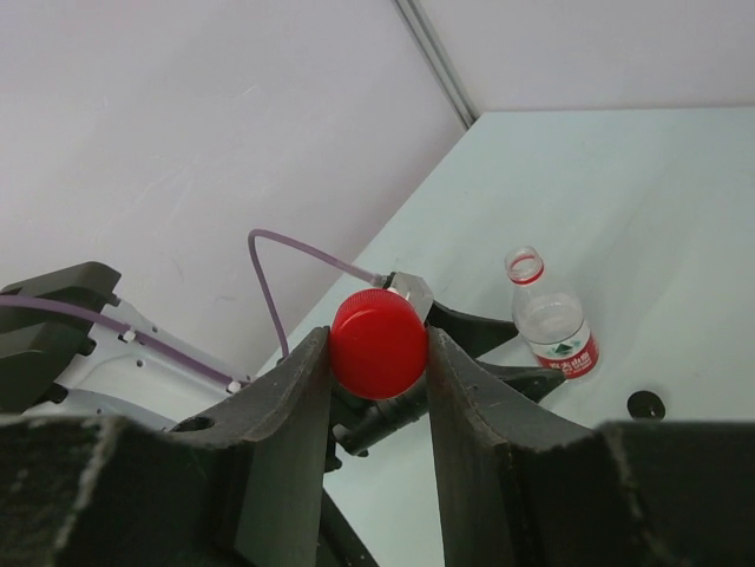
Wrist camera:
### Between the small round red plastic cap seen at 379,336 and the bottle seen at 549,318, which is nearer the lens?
the small round red plastic cap

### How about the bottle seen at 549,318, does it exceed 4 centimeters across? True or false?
true

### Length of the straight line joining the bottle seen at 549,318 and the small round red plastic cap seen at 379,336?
324 millimeters

